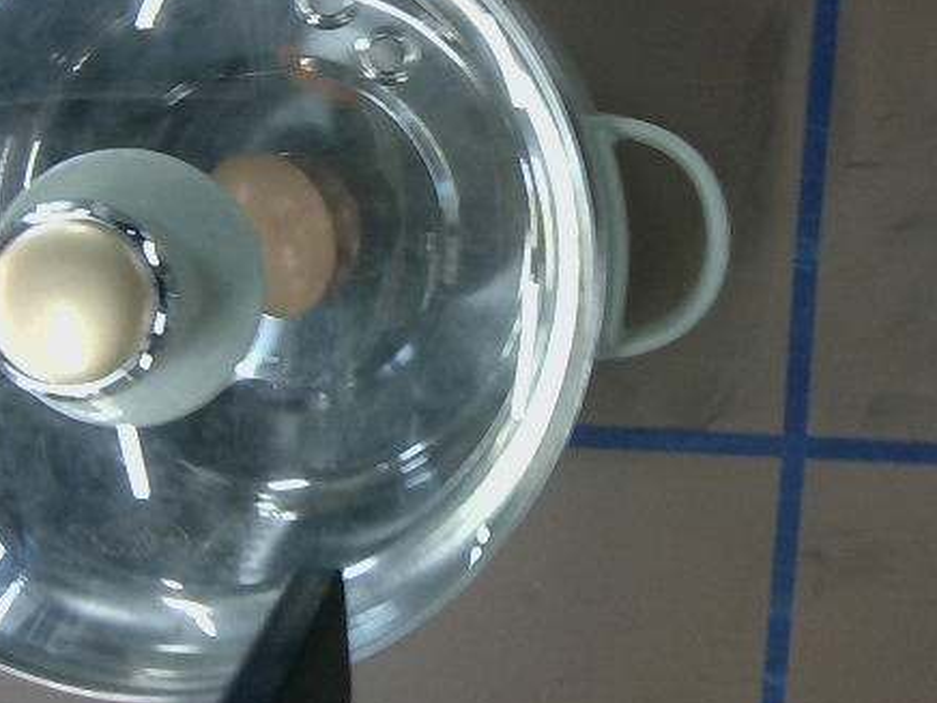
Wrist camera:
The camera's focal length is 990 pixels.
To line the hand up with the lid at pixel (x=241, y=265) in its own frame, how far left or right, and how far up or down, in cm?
left 9.4 centimetres / up 3.8 centimetres

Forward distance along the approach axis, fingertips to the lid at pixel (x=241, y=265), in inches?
approx. 3.6 inches

